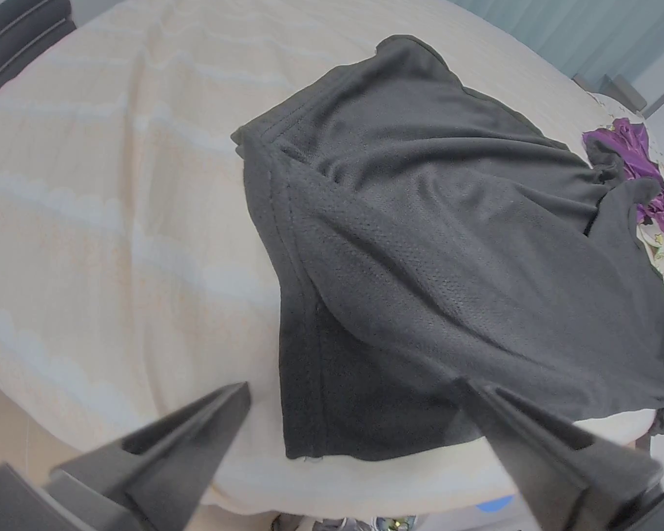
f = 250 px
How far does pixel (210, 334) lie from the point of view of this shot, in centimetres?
9.6 cm
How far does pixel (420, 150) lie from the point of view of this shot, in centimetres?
15.9 cm
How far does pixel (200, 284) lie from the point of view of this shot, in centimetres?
10.2 cm
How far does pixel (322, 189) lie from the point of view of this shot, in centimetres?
11.9 cm
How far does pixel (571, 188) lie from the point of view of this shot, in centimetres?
20.8 cm
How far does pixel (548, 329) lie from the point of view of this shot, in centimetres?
13.0 cm
